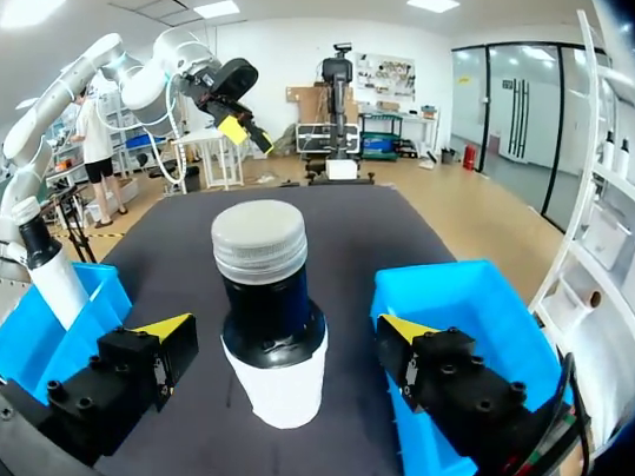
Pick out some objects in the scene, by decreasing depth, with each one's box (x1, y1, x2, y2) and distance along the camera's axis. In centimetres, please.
- brown cardboard box: [286, 86, 358, 124]; 353.1 cm
- white pegboard: [353, 53, 416, 101]; 350.8 cm
- blue plastic bin: [126, 133, 164, 150]; 339.2 cm
- red fire extinguisher: [463, 145, 476, 170]; 329.8 cm
- white table: [174, 127, 244, 190]; 277.1 cm
- black and white bottle: [212, 200, 328, 429]; 11.2 cm

